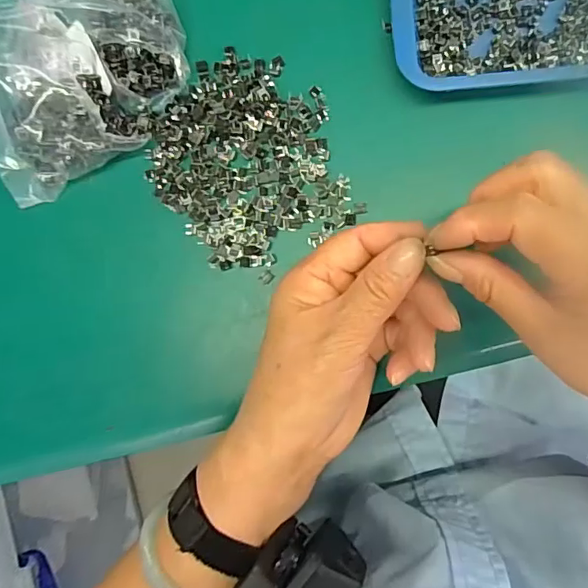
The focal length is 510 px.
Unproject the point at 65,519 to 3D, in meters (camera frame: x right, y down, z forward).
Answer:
(-0.363, 0.357, 0.963)

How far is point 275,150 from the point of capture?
1.001 ft

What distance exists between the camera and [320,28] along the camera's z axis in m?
0.316

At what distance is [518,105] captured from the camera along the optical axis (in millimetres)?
318

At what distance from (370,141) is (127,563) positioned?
0.278 m

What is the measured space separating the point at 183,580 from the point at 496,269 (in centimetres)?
20.4

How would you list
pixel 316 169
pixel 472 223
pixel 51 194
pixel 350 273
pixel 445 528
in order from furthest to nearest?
1. pixel 51 194
2. pixel 316 169
3. pixel 445 528
4. pixel 350 273
5. pixel 472 223

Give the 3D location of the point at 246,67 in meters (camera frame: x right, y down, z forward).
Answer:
(-0.028, -0.143, 0.311)

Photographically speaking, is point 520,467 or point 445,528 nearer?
point 445,528

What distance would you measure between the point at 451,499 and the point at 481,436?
8.8cm

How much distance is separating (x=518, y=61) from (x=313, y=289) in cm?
18.5

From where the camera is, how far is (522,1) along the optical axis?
274 millimetres

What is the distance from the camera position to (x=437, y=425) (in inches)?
15.88

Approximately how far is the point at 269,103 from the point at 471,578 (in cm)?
26.7

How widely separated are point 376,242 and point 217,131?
0.134 metres

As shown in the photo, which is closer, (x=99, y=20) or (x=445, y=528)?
(x=445, y=528)

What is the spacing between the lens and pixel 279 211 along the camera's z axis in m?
0.306

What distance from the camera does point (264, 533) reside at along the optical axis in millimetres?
263

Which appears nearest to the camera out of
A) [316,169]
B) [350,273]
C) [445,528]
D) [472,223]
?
[472,223]

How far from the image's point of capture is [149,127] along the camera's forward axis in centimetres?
31.8

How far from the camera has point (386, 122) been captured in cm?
33.6

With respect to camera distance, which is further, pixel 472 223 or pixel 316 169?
pixel 316 169

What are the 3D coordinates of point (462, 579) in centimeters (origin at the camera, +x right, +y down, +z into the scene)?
(7.7, 12.4, 23.7)
